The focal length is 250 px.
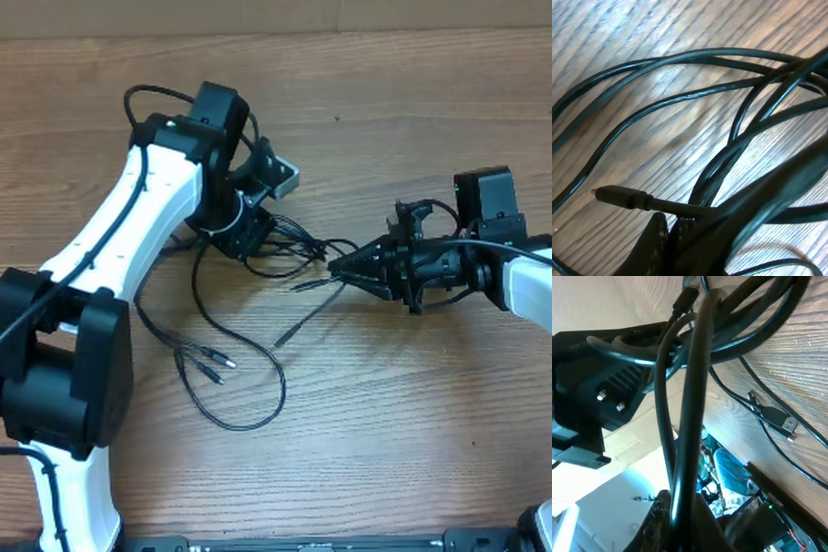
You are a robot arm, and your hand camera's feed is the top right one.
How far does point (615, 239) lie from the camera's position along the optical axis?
0.165 metres

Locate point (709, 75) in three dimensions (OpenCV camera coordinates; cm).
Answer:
(1.2, -3.9, 15.9)

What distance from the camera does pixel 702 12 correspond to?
0.488 ft

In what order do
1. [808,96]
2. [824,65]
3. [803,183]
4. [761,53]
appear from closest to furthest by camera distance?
1. [803,183]
2. [824,65]
3. [761,53]
4. [808,96]

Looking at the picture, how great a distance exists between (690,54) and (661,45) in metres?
0.018

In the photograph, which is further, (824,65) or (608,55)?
(608,55)

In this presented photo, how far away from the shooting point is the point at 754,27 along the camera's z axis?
160 millimetres

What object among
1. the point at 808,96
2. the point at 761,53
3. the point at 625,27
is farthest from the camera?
the point at 808,96

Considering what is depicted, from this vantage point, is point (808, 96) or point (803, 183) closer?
point (803, 183)

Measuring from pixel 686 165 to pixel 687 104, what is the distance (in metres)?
0.040

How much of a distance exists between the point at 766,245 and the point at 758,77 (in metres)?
0.134

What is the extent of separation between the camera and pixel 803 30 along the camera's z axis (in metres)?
0.170

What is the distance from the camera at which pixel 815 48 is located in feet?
0.577

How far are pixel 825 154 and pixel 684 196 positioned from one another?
0.115m

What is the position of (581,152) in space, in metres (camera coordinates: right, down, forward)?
(-0.065, 0.009, 0.147)

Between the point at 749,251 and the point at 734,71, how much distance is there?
14.1 cm

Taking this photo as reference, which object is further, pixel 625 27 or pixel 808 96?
pixel 808 96

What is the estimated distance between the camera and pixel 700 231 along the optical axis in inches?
3.01

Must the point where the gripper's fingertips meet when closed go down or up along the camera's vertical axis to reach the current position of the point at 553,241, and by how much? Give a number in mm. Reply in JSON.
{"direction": "down", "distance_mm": 32}

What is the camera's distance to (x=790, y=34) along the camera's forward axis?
6.62 inches

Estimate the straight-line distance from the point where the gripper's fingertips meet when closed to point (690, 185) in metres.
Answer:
0.077

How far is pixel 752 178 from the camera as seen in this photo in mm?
186

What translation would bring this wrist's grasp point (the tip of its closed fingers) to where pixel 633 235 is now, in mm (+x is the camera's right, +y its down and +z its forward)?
(-33, 33, 73)

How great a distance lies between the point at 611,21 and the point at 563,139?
7.2 cm

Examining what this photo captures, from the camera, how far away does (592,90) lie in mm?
141

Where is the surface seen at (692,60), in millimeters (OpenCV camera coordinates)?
(1, -47, 151)

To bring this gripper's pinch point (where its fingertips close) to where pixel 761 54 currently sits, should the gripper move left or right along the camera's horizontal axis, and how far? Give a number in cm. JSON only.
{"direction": "right", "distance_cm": 5.2}
